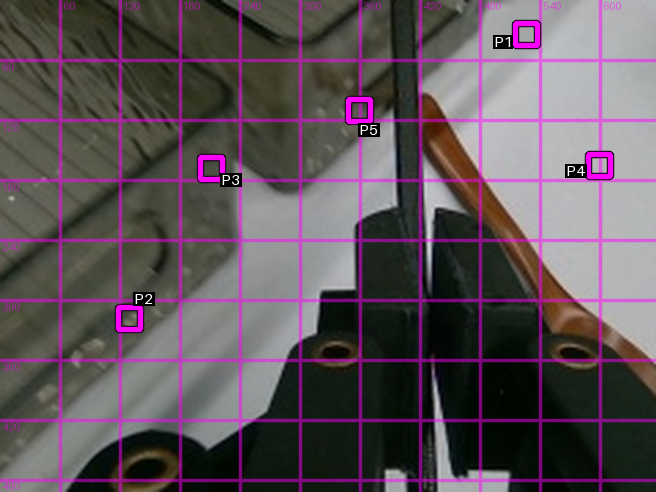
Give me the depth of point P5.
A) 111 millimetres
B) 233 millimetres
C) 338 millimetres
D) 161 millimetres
B) 233 millimetres
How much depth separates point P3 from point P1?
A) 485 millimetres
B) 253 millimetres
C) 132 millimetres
C) 132 millimetres
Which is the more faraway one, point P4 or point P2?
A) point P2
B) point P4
B) point P4
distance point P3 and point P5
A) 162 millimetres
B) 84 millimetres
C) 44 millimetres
B) 84 millimetres
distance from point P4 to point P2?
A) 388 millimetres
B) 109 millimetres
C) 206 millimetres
C) 206 millimetres
